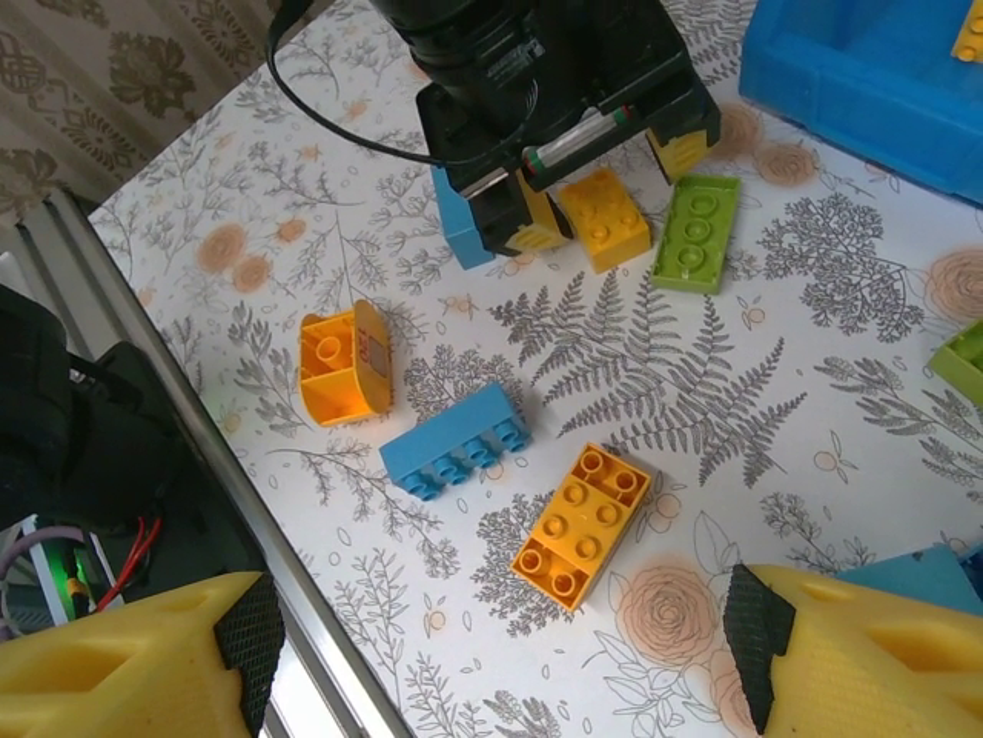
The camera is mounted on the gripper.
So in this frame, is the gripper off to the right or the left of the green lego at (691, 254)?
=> left
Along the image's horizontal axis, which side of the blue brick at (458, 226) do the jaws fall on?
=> right
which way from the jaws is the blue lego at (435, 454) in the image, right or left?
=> left
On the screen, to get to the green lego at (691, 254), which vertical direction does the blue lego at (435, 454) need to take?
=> up
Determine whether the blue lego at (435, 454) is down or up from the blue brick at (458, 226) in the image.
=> down
